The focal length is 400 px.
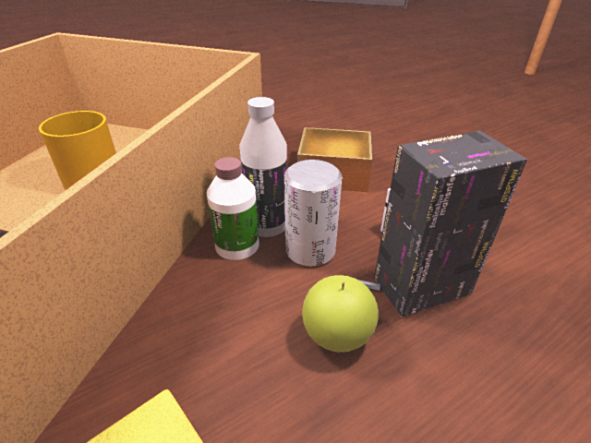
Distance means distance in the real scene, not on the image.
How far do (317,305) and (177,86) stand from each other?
20.95 inches

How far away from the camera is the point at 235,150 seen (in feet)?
2.08

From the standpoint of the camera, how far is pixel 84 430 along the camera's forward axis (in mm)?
349

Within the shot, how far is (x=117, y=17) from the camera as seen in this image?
161.4cm

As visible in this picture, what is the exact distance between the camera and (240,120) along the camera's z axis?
630 mm

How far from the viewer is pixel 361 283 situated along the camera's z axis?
39.7cm

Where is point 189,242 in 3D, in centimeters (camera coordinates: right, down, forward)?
(-14.3, 2.8, 54.2)

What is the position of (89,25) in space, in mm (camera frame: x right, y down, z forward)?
(-773, -737, 1510)

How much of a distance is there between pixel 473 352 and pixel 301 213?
0.23 m

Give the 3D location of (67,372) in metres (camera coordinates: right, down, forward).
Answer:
(-0.205, 0.137, 0.364)

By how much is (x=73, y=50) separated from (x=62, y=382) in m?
0.64

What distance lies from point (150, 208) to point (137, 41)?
41.6 cm

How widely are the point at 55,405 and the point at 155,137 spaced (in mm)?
270

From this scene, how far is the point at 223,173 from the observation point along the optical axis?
0.45 m

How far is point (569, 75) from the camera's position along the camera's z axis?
1111 millimetres

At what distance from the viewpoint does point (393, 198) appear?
1.327 ft

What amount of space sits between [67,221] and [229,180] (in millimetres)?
176

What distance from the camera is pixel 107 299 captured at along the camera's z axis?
399 millimetres
